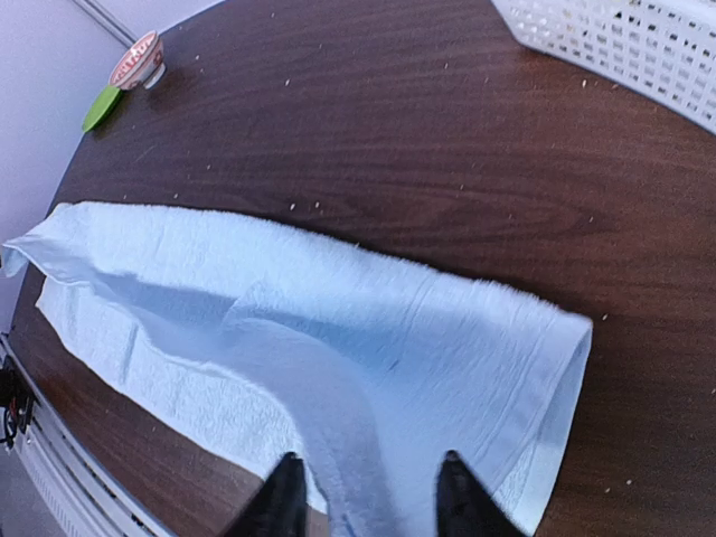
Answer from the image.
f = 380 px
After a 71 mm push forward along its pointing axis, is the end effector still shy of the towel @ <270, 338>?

yes

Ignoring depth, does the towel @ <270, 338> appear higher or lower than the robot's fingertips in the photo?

higher

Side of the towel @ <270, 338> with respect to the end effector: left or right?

left

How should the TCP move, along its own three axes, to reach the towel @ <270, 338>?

left 62 mm / down 50 mm / forward 135 mm

